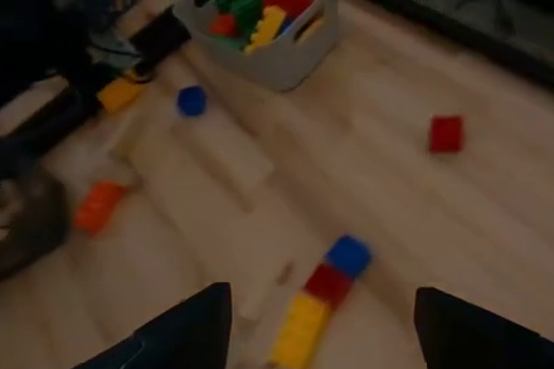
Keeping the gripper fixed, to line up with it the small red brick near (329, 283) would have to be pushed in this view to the left.
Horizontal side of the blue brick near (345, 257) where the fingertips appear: left
